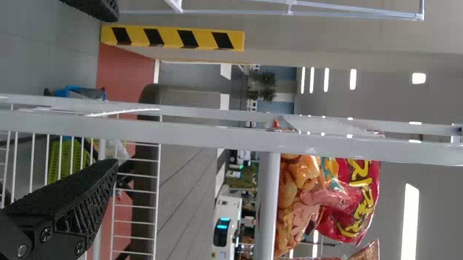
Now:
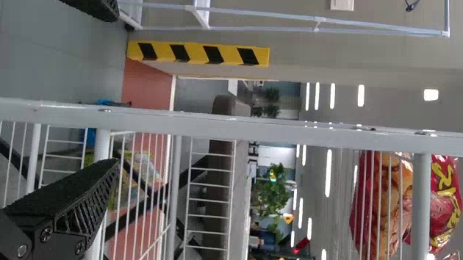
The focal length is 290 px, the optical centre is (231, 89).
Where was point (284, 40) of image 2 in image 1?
[263, 23]
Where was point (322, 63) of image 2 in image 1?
[301, 46]
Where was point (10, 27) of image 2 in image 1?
out of view
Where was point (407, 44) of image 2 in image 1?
[384, 25]
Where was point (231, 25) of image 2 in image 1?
[208, 8]
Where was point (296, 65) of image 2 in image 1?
[275, 48]
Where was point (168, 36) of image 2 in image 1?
[143, 20]
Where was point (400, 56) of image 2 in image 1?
[377, 37]
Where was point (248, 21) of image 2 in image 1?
[225, 4]
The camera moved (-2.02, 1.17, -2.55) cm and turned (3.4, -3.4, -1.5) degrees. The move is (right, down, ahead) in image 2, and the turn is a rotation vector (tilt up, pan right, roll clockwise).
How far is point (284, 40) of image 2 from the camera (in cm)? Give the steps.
Match in image 1: (263, 23)
Lens distortion: small
With the camera's turn undone = (263, 23) rotated by (-3.4, 3.4, 1.5) degrees = (282, 41)
Disparity in x = 282 − 284 = -2 px, too small to triangulate
Depth ≈ 157.1 cm
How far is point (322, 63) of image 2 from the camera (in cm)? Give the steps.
Match in image 1: (301, 46)
Lens distortion: small
With the camera's turn undone = (301, 46) rotated by (-3.4, 3.4, 1.5) degrees = (320, 65)
Disparity in x = 320 − 322 = -2 px, too small to triangulate
Depth ≈ 156.0 cm
